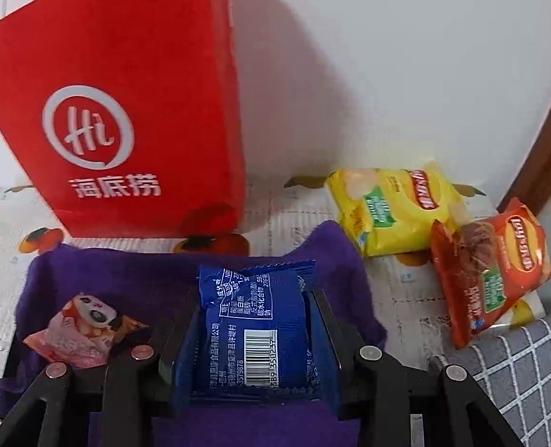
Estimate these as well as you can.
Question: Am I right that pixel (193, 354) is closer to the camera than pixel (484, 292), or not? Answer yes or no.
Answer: yes

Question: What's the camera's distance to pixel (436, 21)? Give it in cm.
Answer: I'd estimate 22.5 cm.

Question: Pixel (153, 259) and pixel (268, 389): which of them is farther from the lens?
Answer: That's pixel (153, 259).

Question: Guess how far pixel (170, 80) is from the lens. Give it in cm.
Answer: 16.8 cm from the camera.

